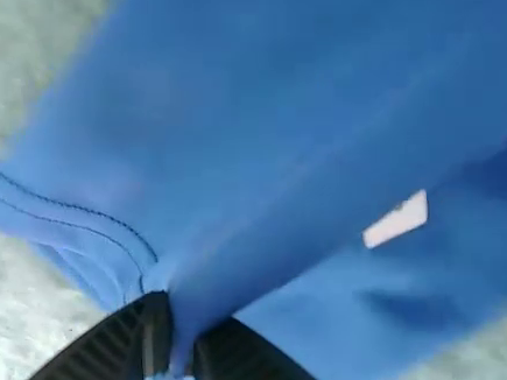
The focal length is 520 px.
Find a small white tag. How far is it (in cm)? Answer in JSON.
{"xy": [408, 216], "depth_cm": 16.1}
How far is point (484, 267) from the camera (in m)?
0.163
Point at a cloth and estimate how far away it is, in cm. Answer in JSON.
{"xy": [268, 90], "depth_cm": 15.3}
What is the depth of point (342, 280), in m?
0.172
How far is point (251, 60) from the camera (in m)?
0.152
